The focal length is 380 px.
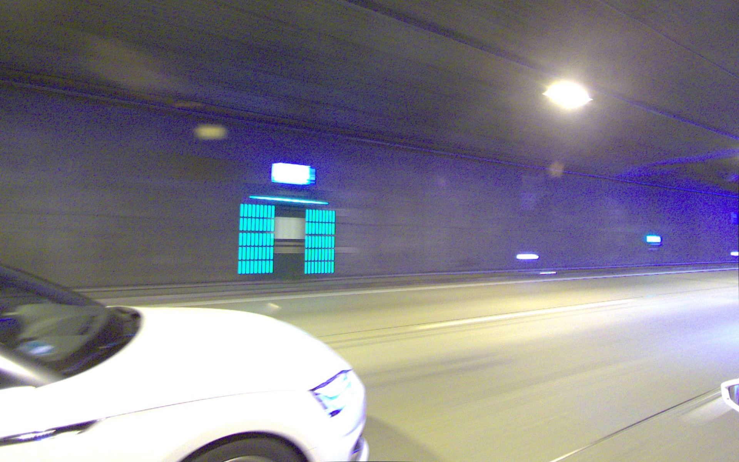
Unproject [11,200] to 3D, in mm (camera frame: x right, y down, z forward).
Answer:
(-7253, -654, 7611)

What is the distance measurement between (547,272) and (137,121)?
13.9 m

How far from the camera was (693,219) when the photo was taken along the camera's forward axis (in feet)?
74.7

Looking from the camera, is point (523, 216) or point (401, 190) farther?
point (523, 216)

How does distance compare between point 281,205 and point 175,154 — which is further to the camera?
point 281,205

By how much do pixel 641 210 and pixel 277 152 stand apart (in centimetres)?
1928

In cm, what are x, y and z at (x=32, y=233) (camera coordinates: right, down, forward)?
(-700, 0, 780)

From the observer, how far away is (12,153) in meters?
7.64

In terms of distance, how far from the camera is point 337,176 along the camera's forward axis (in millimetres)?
11350

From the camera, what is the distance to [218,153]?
31.7ft

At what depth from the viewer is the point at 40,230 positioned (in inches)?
309

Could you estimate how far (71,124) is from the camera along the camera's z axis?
8126mm

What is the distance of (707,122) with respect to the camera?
39.0 ft

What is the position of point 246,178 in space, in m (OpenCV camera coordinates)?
(-3.32, -1.40, 9.97)

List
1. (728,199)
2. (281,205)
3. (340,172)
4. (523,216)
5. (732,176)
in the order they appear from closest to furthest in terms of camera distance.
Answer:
(281,205) → (340,172) → (523,216) → (732,176) → (728,199)

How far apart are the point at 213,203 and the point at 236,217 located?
2.17 feet

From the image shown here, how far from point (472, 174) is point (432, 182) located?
1.96 m

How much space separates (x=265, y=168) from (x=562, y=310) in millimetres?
7860

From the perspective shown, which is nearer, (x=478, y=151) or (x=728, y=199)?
(x=478, y=151)

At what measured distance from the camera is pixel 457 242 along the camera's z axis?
44.9ft

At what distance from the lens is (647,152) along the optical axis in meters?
16.0

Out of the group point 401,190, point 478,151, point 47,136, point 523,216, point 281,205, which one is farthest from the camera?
point 523,216

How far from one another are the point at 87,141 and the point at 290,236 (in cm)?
505
